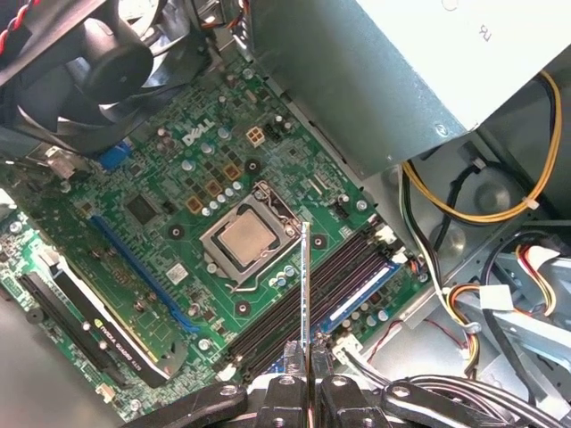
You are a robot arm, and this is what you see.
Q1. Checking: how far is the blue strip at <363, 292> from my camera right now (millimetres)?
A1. 243 mm.

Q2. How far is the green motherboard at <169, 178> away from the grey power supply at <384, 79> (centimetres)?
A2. 17.3 cm.

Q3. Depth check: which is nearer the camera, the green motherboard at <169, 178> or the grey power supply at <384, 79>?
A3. The grey power supply.

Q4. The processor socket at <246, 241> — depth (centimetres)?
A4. 26.1 cm.

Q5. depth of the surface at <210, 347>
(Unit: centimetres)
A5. 26.2 cm.

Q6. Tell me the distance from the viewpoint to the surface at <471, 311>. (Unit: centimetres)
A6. 23.6 cm.

